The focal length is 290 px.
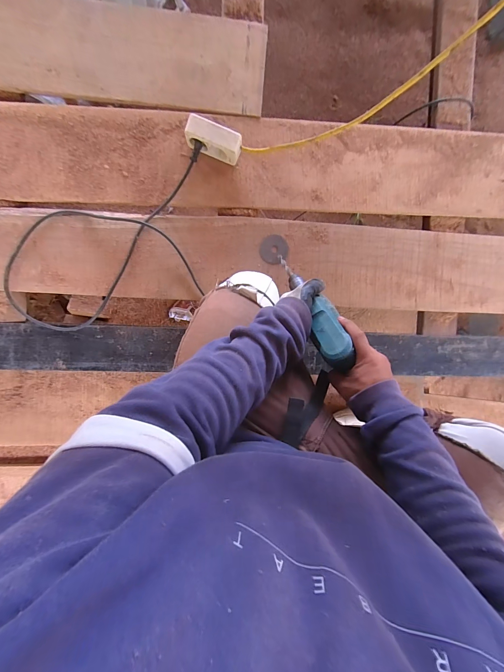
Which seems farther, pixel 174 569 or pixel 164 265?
pixel 164 265

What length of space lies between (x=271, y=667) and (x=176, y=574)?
0.056 meters

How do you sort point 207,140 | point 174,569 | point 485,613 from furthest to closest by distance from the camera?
point 207,140 → point 485,613 → point 174,569

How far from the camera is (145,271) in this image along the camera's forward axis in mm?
621

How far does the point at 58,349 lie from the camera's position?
62.0 centimetres

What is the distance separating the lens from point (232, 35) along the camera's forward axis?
0.636 m

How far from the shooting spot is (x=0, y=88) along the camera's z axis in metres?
0.611

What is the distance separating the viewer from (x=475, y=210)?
690 mm

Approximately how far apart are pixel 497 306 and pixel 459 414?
1.048 feet

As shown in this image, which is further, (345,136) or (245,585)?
(345,136)

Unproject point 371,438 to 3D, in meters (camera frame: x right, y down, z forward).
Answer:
(0.166, 0.142, 0.406)

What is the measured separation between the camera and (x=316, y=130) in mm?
650

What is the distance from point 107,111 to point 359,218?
1.312 m

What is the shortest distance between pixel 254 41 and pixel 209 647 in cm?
93.5

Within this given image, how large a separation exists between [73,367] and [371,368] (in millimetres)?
596

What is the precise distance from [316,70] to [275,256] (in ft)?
5.528

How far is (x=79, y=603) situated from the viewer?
11.4 centimetres

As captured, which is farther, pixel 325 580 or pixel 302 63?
pixel 302 63

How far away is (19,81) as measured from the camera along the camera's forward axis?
0.607m

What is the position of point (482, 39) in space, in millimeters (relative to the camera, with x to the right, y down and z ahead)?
(1310, -1681, 1658)

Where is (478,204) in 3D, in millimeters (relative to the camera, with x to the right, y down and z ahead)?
(540, -313, 696)

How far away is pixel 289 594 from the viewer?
0.166 metres

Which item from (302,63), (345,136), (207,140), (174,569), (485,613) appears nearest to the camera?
(174,569)
